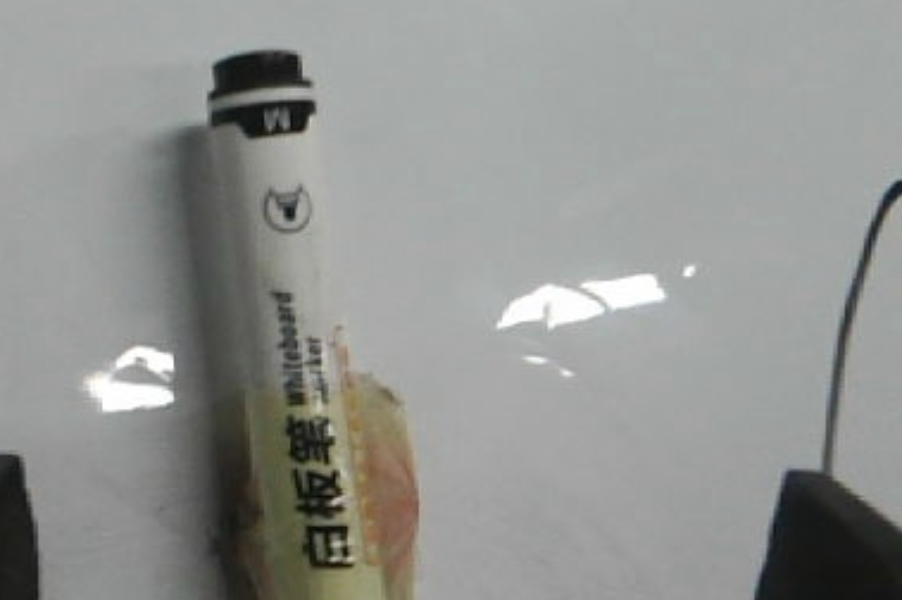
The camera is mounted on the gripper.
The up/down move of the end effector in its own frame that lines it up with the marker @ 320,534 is 1 in down.
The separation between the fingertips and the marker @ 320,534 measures 2 in.
